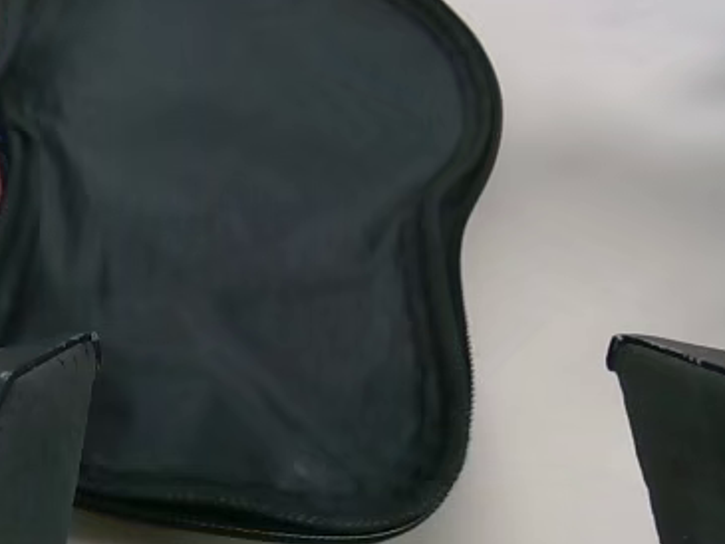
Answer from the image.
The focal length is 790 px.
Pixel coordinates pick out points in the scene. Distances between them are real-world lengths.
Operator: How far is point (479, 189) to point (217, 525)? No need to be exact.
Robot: 6 in
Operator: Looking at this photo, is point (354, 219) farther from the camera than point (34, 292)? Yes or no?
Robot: yes
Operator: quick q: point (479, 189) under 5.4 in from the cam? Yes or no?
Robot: no
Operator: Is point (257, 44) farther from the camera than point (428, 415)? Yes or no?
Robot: yes
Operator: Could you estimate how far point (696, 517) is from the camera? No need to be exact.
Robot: 3 in
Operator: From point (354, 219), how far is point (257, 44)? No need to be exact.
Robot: 4 in
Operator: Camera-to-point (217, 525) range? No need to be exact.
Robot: 6 in
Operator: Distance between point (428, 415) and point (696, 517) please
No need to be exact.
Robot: 4 in
